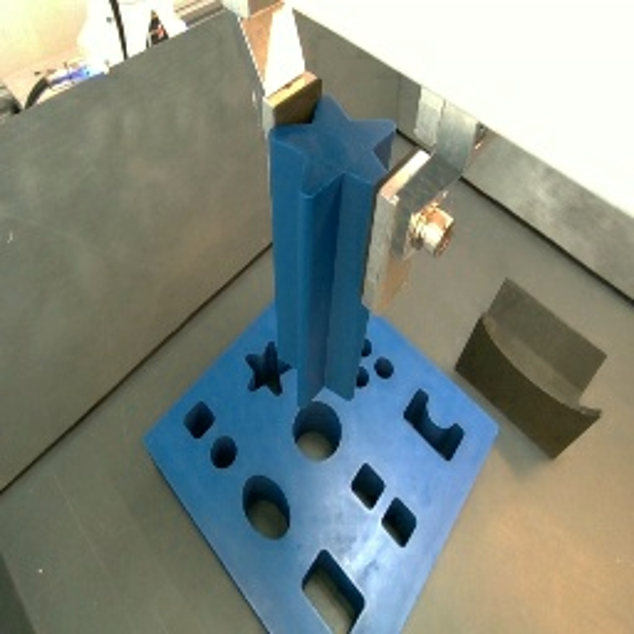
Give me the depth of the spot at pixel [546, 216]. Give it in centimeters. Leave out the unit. 54.3
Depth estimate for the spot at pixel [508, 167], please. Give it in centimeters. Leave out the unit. 55.5
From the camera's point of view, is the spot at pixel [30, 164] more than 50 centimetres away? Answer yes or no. No.
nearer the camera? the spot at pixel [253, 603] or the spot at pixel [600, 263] spot at pixel [253, 603]
